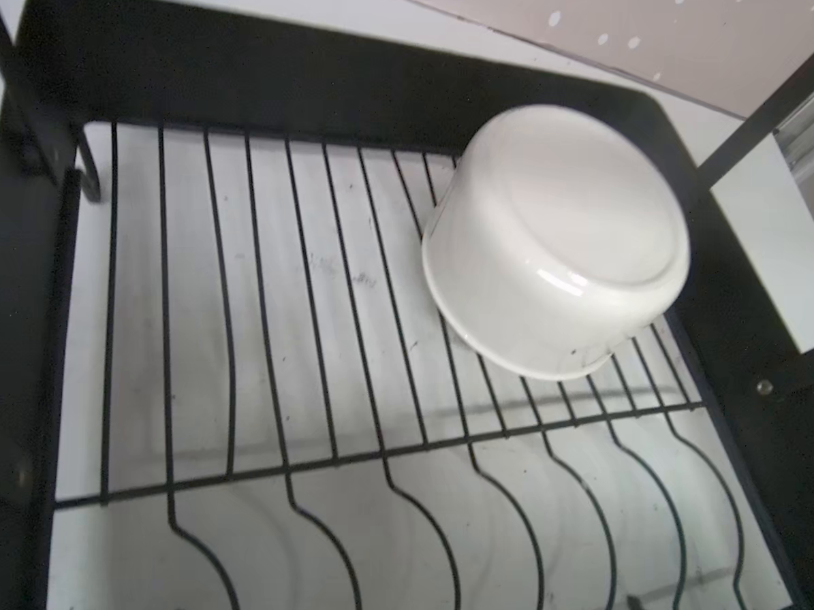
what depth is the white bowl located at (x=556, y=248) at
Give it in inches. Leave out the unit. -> 6.7
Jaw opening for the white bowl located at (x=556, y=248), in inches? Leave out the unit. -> 4.3
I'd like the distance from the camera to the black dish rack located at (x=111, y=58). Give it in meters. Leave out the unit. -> 0.189
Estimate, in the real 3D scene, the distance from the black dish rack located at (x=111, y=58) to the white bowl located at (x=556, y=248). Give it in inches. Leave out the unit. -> 7.7
